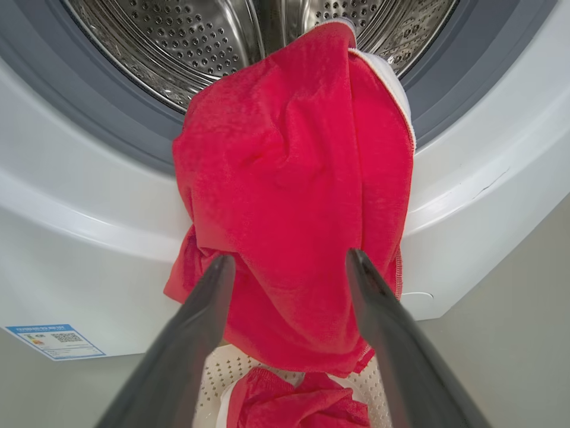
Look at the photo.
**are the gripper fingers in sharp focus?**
no, they look blurry compared with the red cloth.

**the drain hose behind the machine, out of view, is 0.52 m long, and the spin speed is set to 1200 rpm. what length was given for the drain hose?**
0.52 m

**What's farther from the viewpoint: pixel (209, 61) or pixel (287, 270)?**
pixel (209, 61)

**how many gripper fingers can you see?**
two fingers

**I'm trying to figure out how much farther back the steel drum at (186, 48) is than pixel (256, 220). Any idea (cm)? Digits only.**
26.4

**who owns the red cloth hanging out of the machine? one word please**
unknown

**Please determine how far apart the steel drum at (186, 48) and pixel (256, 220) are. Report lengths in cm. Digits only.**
40.0

